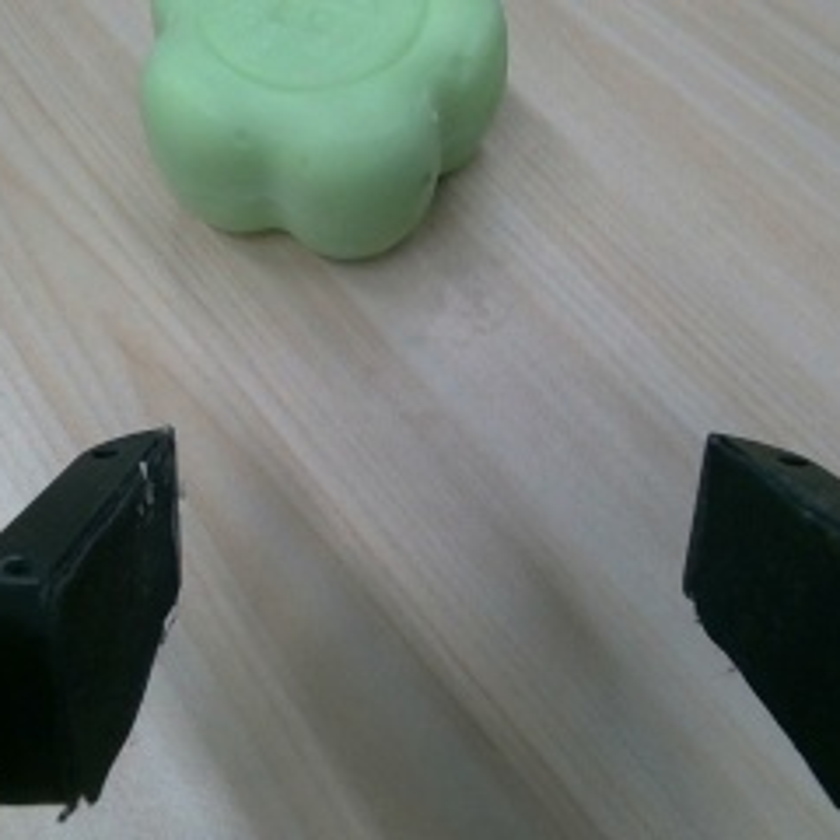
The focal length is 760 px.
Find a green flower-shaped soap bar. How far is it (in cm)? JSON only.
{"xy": [320, 99], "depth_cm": 11.8}
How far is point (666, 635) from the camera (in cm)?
12.8
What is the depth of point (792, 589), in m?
0.076
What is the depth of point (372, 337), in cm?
14.4
